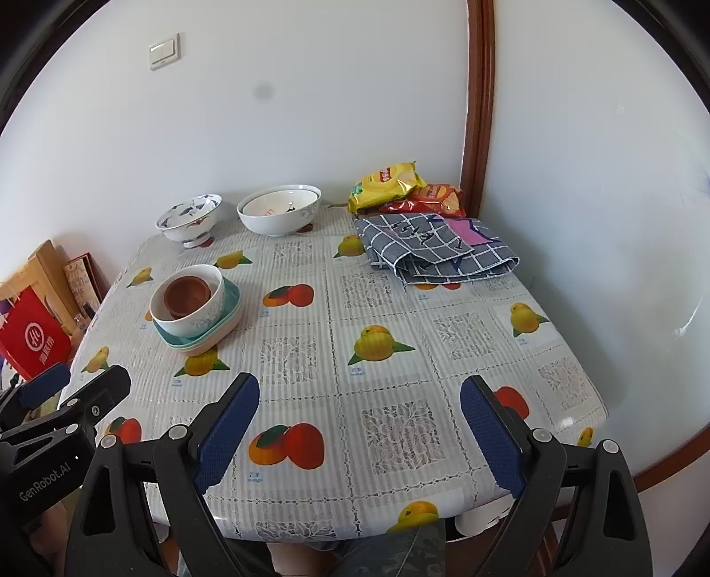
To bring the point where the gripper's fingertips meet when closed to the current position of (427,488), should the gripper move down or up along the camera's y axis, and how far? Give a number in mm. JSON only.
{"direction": "down", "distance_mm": 148}

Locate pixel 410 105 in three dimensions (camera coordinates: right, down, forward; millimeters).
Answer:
(129, -512, 568)

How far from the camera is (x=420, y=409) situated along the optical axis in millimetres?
289

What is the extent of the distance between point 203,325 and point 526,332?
465 mm

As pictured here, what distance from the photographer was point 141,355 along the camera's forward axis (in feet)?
1.085

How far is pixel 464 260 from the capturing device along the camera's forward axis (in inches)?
18.11

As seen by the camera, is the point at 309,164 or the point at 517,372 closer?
the point at 517,372

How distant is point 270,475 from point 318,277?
322 millimetres

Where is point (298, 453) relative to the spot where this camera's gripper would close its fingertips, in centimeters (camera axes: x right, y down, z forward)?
(-6.6, 12.1, 12.1)

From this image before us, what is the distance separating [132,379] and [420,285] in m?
0.491

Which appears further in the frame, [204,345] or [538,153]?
[538,153]

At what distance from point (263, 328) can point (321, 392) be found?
0.137m

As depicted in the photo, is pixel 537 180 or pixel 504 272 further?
pixel 537 180

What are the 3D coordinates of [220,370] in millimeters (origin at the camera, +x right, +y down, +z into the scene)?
(-186, 90, 323)

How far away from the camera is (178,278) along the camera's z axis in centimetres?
36.2

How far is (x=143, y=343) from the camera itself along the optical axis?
0.349 metres

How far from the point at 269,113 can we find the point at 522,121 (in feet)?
1.995

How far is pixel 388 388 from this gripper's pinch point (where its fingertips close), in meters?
0.192

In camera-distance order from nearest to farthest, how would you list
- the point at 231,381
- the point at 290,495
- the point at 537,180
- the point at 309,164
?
the point at 290,495 < the point at 231,381 < the point at 537,180 < the point at 309,164

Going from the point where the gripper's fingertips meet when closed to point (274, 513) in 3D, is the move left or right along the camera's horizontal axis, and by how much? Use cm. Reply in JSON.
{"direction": "left", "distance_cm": 8.6}

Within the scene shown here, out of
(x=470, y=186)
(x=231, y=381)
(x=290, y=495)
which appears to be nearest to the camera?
(x=290, y=495)

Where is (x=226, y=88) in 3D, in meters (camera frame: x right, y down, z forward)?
(-0.320, -0.512, 0.443)

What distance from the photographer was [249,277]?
1.528 ft

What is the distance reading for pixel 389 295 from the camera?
42.8 centimetres

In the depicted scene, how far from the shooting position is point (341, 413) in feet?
0.940

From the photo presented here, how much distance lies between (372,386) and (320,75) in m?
0.670

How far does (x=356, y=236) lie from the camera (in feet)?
1.785
